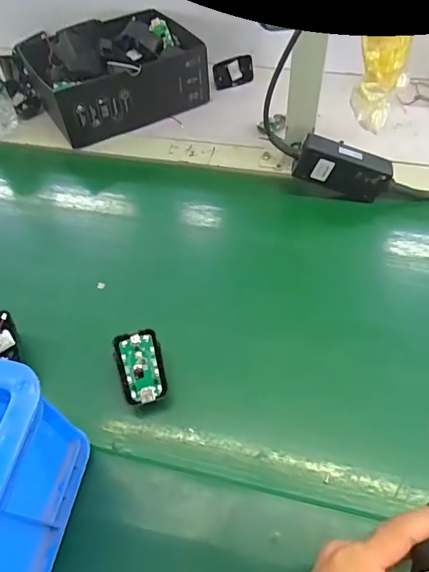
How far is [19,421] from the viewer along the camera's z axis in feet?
0.87

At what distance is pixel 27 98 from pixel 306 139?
48.9 cm

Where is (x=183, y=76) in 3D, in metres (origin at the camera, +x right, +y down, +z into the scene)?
(-0.048, -0.323, 0.682)

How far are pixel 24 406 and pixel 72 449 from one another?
11.8 cm

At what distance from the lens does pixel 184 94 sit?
70.3cm

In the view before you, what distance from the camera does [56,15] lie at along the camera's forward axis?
105.0 centimetres

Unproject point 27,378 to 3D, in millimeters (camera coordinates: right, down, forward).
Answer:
(-117, 58, 278)

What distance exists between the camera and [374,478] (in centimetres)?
37.8

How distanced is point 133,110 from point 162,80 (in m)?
0.06

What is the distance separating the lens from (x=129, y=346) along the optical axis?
431mm

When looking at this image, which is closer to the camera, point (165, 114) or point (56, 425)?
point (56, 425)

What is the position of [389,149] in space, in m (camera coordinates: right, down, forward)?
(0.250, -0.195, 0.633)

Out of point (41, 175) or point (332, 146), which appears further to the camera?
point (41, 175)

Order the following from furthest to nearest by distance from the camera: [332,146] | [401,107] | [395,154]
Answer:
[401,107] → [395,154] → [332,146]

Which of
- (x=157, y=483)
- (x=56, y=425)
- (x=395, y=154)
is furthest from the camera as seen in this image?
(x=395, y=154)

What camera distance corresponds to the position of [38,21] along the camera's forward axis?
3.361 ft

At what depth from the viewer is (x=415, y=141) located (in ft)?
2.12

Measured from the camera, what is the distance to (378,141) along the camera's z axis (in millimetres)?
657

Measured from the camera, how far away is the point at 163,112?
0.71m

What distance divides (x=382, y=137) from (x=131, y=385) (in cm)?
52.0

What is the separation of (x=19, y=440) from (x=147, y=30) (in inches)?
28.11

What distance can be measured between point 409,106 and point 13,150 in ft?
2.16

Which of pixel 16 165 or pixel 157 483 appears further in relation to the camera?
pixel 16 165
